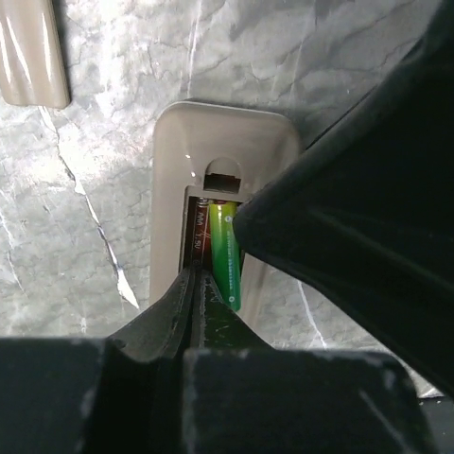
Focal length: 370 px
- How far is the green battery from the closed-fingertip point along each camera axis (x right, y up, z backward)? Report x, y, z in centimetres, measured from the fingertips.
= [1.0, 1.2, 1.2]
